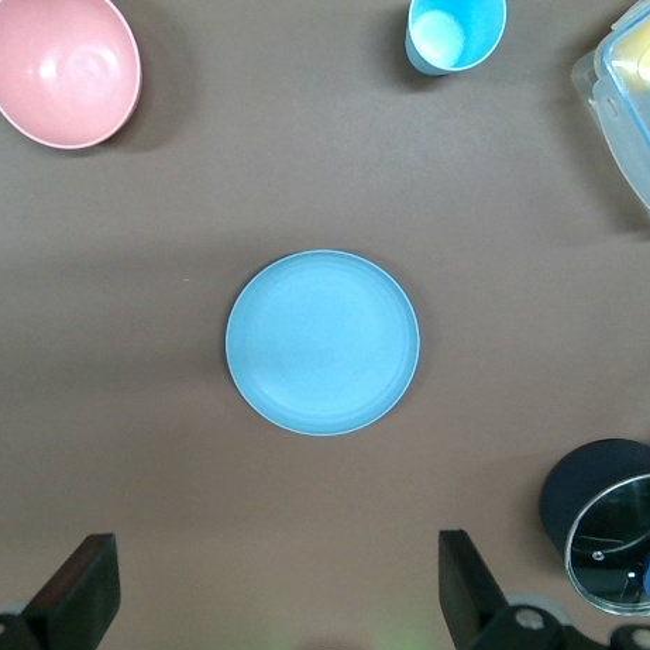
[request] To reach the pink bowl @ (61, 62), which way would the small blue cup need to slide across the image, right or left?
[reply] Left
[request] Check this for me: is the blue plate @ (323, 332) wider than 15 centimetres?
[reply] Yes
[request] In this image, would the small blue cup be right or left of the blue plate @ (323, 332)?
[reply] Right
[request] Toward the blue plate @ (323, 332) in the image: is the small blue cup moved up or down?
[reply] Down
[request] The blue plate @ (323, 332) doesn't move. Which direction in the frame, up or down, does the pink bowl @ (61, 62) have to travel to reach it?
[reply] Down
